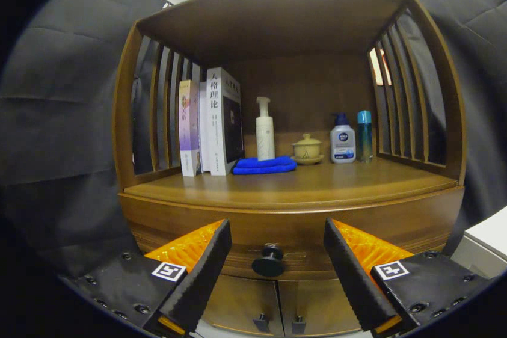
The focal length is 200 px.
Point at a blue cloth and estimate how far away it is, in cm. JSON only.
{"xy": [282, 164], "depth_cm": 41.6}
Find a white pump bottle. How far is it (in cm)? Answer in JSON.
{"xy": [264, 122], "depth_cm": 47.6}
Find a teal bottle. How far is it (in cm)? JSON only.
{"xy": [365, 116], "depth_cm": 46.0}
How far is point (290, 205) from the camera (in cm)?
22.1
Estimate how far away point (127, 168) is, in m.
0.271
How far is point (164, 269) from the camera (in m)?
0.060
